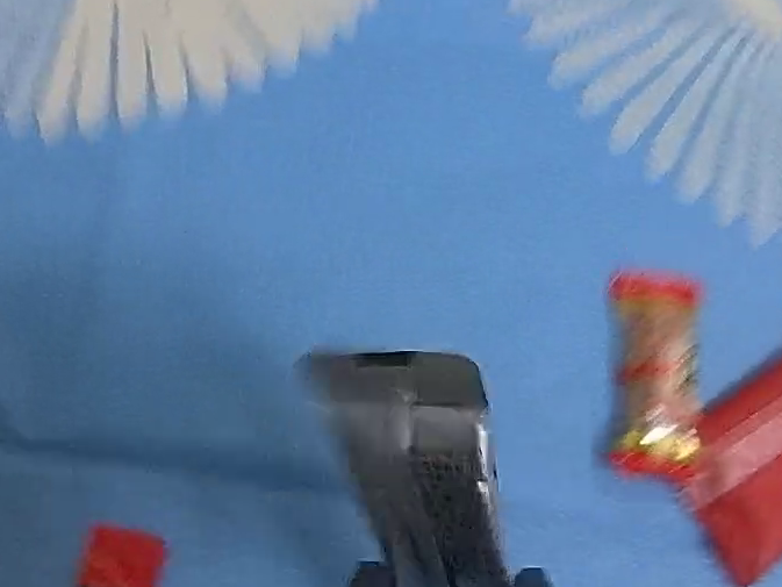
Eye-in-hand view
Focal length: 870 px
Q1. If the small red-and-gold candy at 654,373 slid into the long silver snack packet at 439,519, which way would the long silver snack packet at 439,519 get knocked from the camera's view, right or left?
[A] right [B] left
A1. B

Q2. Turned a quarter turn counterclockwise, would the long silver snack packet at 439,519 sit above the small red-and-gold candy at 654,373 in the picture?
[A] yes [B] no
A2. B

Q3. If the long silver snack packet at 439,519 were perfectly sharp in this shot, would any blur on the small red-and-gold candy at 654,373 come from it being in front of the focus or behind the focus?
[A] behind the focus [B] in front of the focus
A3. A

